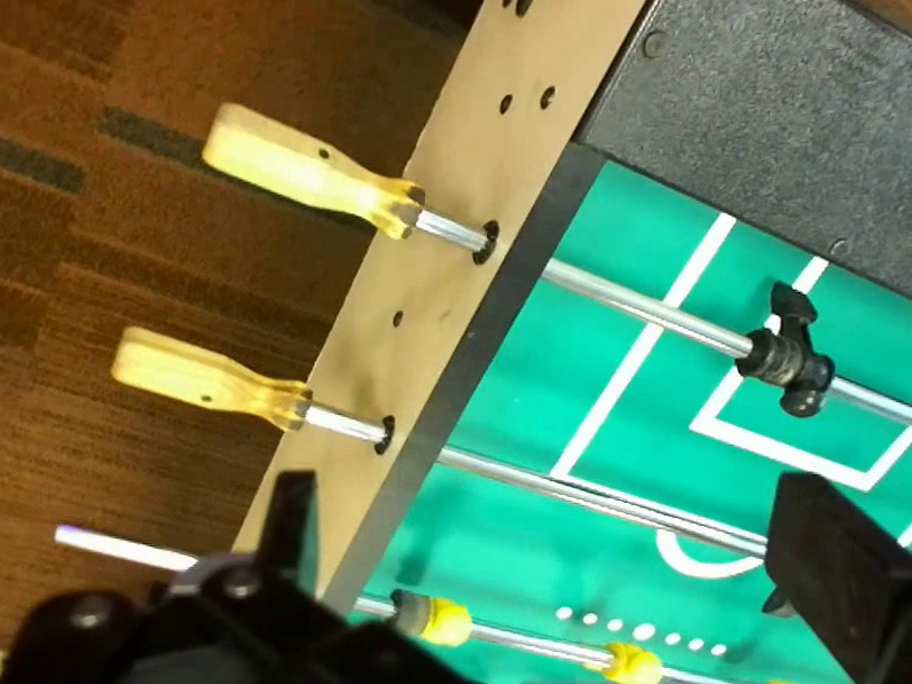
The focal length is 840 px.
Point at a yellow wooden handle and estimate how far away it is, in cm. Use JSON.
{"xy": [264, 151], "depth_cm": 44.9}
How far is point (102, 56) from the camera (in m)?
1.216
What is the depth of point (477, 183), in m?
0.562
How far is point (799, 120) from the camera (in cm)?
45.7
